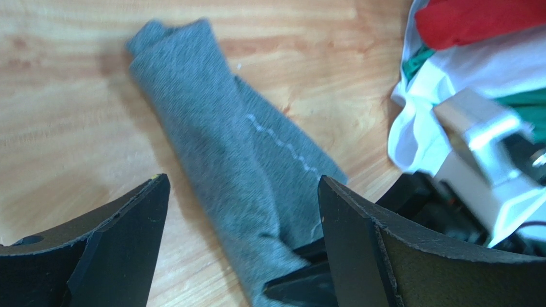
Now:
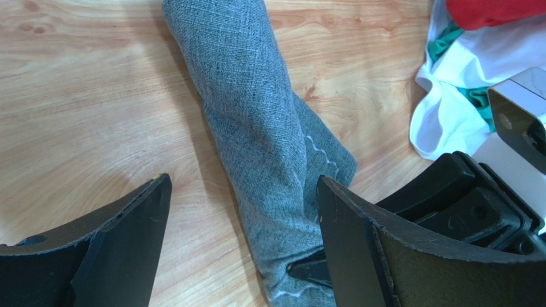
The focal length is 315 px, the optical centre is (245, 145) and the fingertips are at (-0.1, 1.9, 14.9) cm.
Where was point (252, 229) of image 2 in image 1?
[228, 243]
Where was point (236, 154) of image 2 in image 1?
[208, 173]
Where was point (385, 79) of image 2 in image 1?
[360, 97]
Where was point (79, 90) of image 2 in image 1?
[63, 116]
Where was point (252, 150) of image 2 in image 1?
[222, 172]
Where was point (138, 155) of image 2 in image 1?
[118, 175]
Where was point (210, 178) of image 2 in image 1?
[182, 197]
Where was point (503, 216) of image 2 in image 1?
[449, 229]
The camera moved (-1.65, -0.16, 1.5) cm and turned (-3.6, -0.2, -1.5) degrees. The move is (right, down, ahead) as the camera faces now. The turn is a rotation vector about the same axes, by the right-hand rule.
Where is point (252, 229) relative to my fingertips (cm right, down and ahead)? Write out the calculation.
In image 1: (228, 243)
Lens distortion: small
With the camera's turn undone = (228, 243) rotated by (3.6, 0.2, 1.5) degrees = (227, 221)
Shift in x = 227 - 252 = -25 px
Pixels from centre = 227 - 245 = -18 px
Depth = (focal length * move right - pixels from centre * move ahead) / shift = (315 * (-1.65) - (-18) * 1.5) / (-25) = (-519.75 - (-27)) / (-25) = -492.75 / (-25) = 19.7 cm
Right of the camera = (x - centre x) * depth / focal length = (252 - 245) * 19.7 / 315 = 0.4 cm
Down from the camera = (y - centre y) * depth / focal length = (229 - 145) * 19.7 / 315 = 5.3 cm
From the fingertips = (right, down, depth) - fingertips = (0.4, 5.3, 19.7) - (-0.1, 1.9, 14.9) = (0.5, 3.4, 4.8) cm
Would the fingertips close on that exact spot? no
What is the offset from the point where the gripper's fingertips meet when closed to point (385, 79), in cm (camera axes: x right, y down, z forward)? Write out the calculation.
In image 1: (360, 97)
Lens distortion: small
With the camera's turn undone = (360, 97) rotated by (3.6, 0.2, 1.5) degrees = (364, 80)
Shift in x = 364 - 385 = -21 px
Pixels from centre = 364 - 245 = 119 px
Depth = (focal length * move right - pixels from centre * move ahead) / shift = (315 * (-1.65) - 119 * 1.5) / (-21) = (-519.75 - 178.5) / (-21) = -698.25 / (-21) = 33.2 cm
Right of the camera: about 14.9 cm
Down from the camera: about -7.1 cm
From the fingertips = (right, down, depth) - fingertips = (14.9, -7.1, 33.2) - (-0.1, 1.9, 14.9) = (15.0, -9.0, 18.3) cm
Would the fingertips close on that exact spot? no
